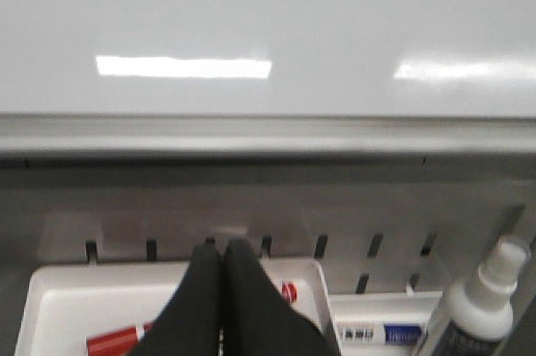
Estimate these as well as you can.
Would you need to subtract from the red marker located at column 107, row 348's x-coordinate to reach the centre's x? no
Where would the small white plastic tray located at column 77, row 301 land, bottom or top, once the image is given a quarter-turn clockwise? top
